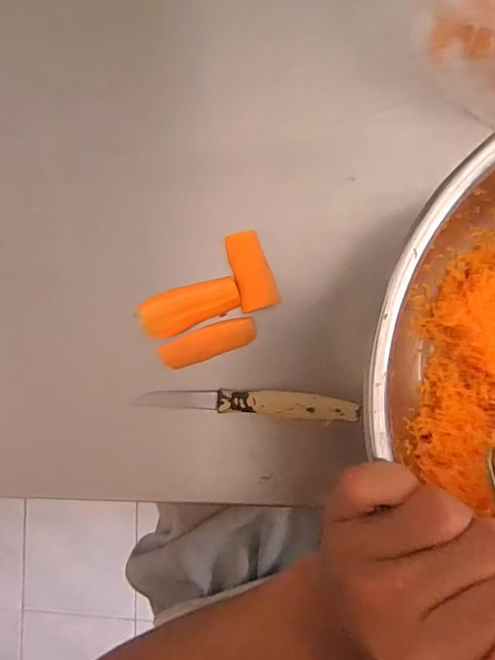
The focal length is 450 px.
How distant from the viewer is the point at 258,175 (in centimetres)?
150.2

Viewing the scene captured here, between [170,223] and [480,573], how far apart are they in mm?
1432

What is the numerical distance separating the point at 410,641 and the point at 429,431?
0.141m

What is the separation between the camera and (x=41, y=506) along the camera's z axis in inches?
46.37

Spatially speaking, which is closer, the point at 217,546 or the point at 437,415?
the point at 437,415

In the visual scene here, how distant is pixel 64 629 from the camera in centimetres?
123.0

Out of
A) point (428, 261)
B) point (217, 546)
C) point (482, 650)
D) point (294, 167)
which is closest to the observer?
point (482, 650)

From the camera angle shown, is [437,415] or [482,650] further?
[437,415]

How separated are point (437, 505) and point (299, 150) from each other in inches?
58.82

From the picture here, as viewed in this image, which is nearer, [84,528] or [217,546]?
[217,546]

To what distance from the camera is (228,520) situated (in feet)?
1.337

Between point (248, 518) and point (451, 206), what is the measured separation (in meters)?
0.315

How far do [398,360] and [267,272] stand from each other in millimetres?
105

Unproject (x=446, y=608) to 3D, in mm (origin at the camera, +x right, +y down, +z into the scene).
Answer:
(75, 104, 182)

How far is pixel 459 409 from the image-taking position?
301mm

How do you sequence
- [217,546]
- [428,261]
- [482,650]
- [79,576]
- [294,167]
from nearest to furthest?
[482,650] → [428,261] → [217,546] → [79,576] → [294,167]

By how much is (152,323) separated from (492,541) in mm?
222

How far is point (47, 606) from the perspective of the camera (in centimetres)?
120.6

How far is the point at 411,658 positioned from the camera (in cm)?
18.1

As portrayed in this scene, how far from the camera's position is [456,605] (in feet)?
0.593

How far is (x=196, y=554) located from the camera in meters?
0.403

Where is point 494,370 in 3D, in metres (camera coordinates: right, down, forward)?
(0.156, 0.024, 0.295)

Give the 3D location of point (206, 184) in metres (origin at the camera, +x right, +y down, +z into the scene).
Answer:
(-0.140, -0.495, 1.475)
